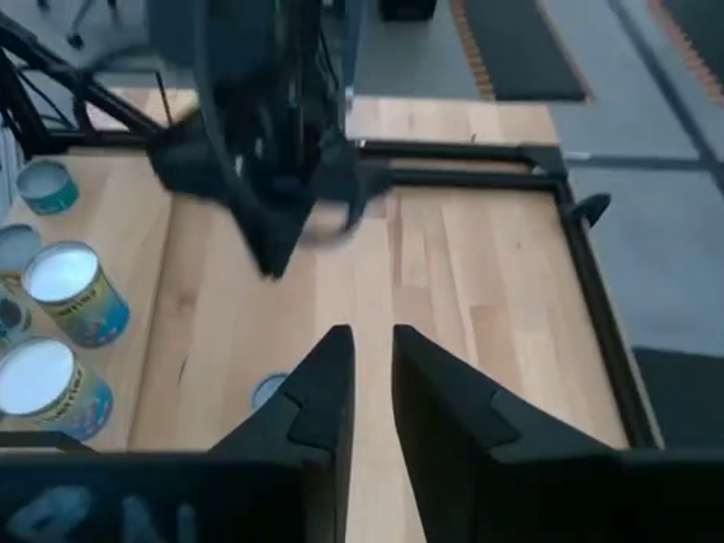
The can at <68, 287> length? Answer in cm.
11.4
